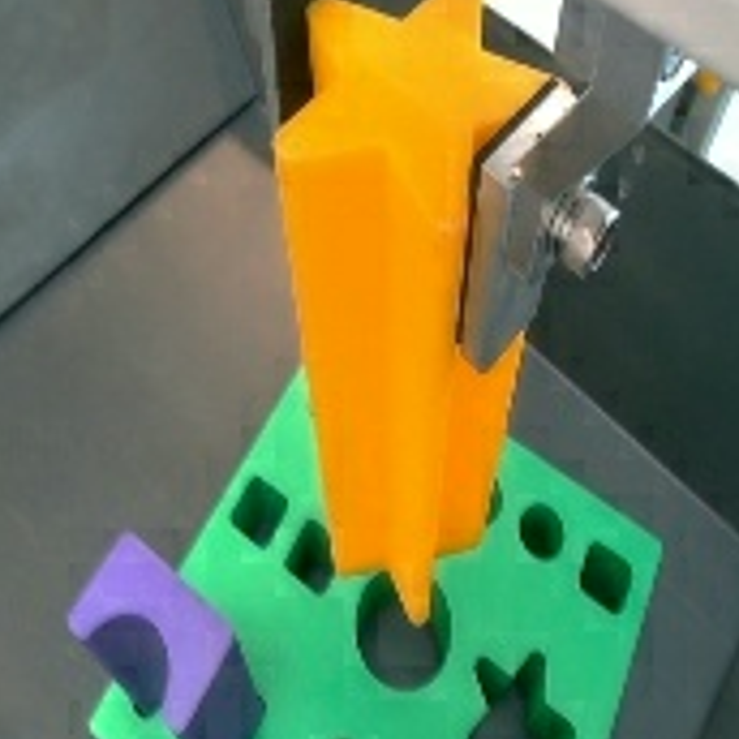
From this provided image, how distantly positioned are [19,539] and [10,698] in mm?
76

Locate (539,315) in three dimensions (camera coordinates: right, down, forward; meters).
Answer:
(0.120, -0.029, 0.477)

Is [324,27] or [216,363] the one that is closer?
[324,27]

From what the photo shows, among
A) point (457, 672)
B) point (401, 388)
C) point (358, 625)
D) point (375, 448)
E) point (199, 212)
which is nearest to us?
point (401, 388)

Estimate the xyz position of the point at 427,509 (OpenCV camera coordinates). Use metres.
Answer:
(0.016, 0.029, 0.185)

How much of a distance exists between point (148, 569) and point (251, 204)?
1.066 feet

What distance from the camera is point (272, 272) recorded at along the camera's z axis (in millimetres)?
522

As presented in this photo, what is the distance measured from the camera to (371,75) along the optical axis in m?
0.13

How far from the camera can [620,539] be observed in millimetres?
389

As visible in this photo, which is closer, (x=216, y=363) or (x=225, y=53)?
(x=216, y=363)

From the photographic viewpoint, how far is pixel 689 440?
1.429 feet

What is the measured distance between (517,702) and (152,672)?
20.6 centimetres

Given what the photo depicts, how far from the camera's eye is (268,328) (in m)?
0.50

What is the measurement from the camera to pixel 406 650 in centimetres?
40.3

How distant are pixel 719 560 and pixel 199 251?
40.9cm

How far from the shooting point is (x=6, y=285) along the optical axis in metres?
0.50

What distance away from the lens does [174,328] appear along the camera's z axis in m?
0.50

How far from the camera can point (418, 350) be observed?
145 millimetres

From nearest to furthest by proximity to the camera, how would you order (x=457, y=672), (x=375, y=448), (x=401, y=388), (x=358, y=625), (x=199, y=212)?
(x=401, y=388) < (x=375, y=448) < (x=457, y=672) < (x=358, y=625) < (x=199, y=212)

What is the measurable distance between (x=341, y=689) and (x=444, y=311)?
0.839 ft

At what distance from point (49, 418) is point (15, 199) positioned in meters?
0.13

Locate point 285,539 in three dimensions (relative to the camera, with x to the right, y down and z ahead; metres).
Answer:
(-0.048, 0.072, 0.383)

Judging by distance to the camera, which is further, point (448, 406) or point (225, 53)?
point (225, 53)
